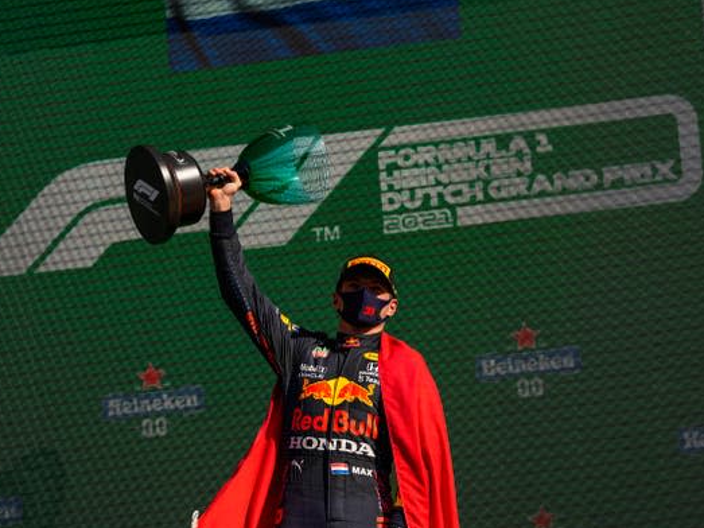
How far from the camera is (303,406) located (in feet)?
20.1

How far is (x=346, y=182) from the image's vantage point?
9789 mm

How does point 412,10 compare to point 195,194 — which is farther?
point 412,10

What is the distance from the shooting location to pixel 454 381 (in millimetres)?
9500

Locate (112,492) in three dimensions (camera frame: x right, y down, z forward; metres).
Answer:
(-1.12, 1.07, 9.69)

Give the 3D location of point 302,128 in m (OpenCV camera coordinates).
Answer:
(-0.19, -0.51, 7.74)

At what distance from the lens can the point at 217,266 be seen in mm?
6058

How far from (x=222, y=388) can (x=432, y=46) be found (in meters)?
1.89

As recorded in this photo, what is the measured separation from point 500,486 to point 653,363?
2.88ft

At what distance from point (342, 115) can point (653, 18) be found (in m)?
1.53

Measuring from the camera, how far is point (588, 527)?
29.9 feet

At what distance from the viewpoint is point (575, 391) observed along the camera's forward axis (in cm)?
928

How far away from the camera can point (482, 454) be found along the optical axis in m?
9.35

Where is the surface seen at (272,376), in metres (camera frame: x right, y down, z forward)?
(-0.37, 0.53, 9.78)

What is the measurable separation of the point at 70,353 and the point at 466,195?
2041 mm

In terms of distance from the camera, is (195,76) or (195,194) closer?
(195,194)

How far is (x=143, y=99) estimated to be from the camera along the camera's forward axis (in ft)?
33.2

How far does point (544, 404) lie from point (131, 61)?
2675mm

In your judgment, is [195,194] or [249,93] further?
[249,93]

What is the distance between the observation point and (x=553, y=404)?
9.29m

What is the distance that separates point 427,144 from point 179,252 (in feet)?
4.30
